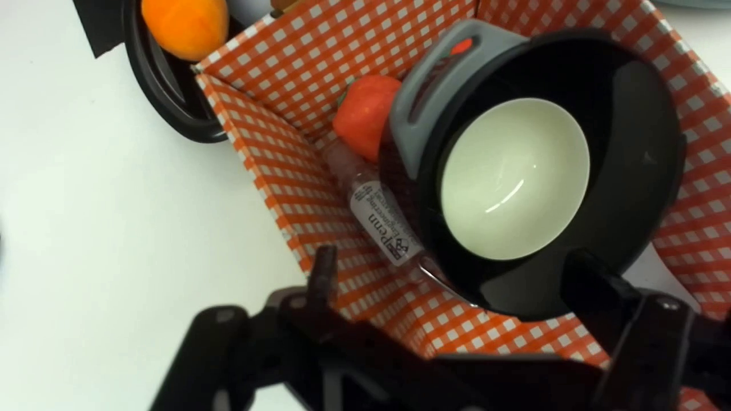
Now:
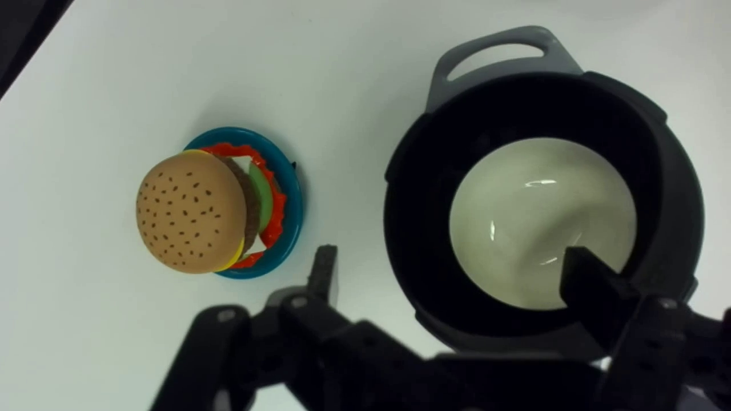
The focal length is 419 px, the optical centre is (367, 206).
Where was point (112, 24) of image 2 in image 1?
out of view
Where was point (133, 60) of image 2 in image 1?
out of view
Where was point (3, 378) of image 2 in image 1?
out of view
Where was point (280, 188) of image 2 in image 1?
out of view
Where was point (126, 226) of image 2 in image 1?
out of view
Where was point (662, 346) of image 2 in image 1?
on the gripper
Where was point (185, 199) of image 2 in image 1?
out of view
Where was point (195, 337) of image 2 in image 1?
on the gripper
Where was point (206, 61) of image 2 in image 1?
out of view
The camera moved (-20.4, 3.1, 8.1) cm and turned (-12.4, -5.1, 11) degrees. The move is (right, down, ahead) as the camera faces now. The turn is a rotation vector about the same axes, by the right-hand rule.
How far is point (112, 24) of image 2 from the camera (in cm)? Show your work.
Same point in image 1: out of view, so can't triangulate
Depth ~ 29.2 cm
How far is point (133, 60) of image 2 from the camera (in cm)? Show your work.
Same point in image 1: out of view, so can't triangulate
Depth ~ 29.1 cm
